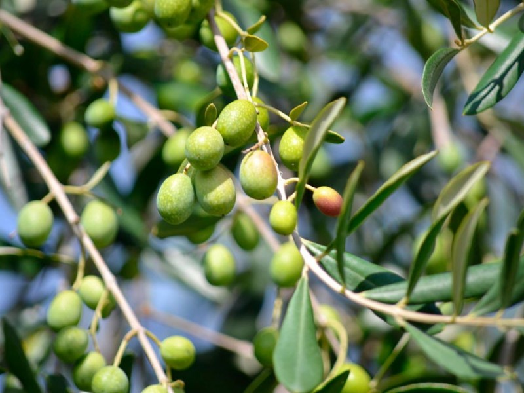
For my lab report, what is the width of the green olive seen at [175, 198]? 0.016 m
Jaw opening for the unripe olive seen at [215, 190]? 0.016 m
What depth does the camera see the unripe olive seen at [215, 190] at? 0.453 m
